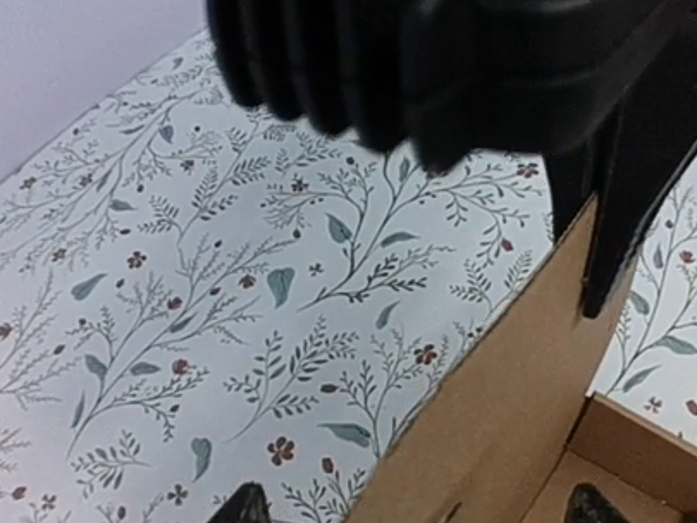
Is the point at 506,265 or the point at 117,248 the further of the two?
the point at 117,248

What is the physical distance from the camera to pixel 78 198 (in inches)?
19.72

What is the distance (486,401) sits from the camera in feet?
0.382

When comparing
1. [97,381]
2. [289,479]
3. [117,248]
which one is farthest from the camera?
[117,248]

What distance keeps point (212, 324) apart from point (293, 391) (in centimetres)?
8.0

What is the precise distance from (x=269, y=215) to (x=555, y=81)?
424mm

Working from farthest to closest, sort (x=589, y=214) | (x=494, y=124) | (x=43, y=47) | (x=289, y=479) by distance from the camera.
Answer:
(x=43, y=47) → (x=289, y=479) → (x=589, y=214) → (x=494, y=124)

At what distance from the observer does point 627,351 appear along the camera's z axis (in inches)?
13.10

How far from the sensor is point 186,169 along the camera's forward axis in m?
0.501

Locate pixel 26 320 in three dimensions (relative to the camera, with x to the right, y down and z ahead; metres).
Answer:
(-0.256, 0.050, 0.420)

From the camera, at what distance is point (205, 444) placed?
339 millimetres

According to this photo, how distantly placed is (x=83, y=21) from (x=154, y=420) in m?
0.426

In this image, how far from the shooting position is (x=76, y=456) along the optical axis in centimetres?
34.3

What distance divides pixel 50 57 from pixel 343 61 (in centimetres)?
61.7

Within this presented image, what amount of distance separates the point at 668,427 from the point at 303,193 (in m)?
0.313

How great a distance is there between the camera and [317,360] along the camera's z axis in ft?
1.200

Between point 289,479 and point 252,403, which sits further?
point 252,403

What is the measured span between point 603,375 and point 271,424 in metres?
0.201

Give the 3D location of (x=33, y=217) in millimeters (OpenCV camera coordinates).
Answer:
(-295, -35, 496)

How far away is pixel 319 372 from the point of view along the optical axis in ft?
1.182

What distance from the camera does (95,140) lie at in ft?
1.818

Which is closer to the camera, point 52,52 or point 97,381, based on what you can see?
point 97,381

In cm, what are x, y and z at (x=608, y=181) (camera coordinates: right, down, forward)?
(5.2, -1.6, 10.8)
